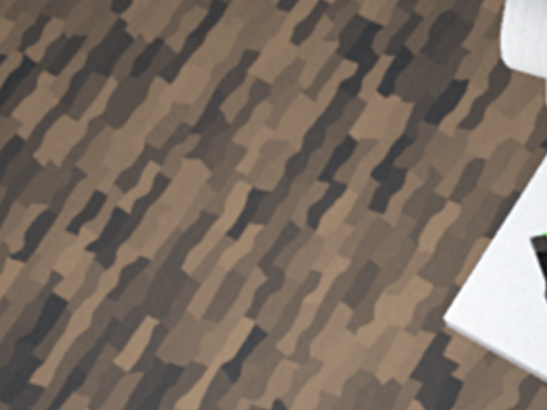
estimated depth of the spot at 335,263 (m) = 2.22
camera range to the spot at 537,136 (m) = 2.21
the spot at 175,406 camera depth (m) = 2.20
